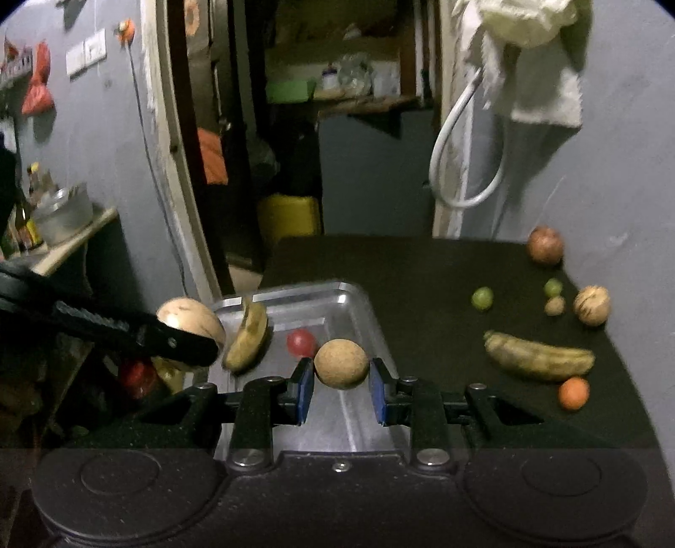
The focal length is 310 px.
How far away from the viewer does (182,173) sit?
2.506 feet

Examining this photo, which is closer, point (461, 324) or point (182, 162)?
point (461, 324)

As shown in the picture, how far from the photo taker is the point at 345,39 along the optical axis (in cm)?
148.2

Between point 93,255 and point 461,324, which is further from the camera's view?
point 93,255

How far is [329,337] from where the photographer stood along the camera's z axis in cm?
34.9

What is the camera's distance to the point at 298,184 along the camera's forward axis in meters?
1.67

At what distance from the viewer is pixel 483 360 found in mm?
311

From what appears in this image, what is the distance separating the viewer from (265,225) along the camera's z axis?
178.3cm

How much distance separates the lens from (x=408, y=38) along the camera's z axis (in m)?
1.37

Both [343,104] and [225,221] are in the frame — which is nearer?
[343,104]

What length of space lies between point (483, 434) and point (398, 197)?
117.1cm

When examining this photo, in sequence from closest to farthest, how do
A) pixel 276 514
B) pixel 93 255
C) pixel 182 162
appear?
pixel 276 514
pixel 182 162
pixel 93 255

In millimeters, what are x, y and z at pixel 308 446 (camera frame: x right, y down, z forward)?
(-27, 134, 248)

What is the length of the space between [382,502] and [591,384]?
1.191 feet

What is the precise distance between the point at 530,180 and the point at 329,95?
156.8cm

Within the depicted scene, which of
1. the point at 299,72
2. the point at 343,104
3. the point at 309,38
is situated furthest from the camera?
the point at 299,72

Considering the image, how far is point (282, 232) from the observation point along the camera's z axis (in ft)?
5.93

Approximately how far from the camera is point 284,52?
5.025 ft

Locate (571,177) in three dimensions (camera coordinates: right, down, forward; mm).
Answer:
(380, -185, 392)

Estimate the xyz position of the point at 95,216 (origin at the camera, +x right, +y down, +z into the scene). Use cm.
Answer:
(-76.2, -23.1, 74.8)

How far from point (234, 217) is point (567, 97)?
1575 millimetres

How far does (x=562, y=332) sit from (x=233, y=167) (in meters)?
1.52

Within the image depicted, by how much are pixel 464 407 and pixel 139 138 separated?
3.054ft
